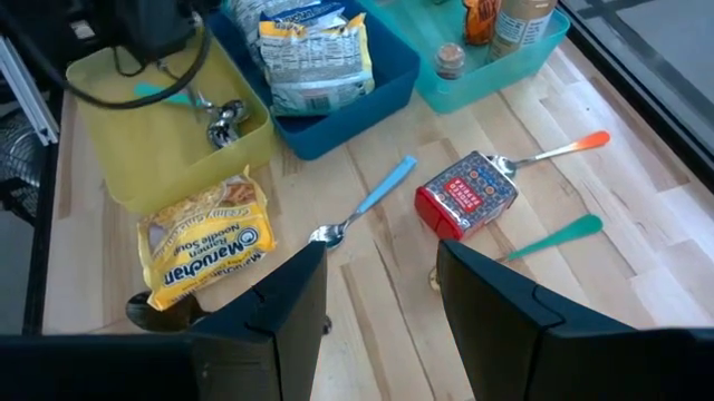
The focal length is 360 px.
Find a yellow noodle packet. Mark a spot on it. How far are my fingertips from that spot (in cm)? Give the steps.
Where the fingertips would meet: pixel (391, 259), depth ≈ 10.9 cm
Yellow noodle packet: pixel (206, 235), depth ≈ 36.3 cm
Forward = object depth - fingertip depth = 36.3 - 10.9 = 25.4 cm
Right of the fingertips ≈ -16.0 cm
Down from the fingertips ≈ 1.9 cm
Total distance = sqrt(forward^2 + right^2 + down^2) = sqrt(25.4^2 + (-16.0)^2 + 1.9^2) = 30.1 cm
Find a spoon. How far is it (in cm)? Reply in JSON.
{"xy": [393, 179], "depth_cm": 41.2}
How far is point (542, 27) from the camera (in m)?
0.411
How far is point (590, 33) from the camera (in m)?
0.483
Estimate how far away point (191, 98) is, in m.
0.510
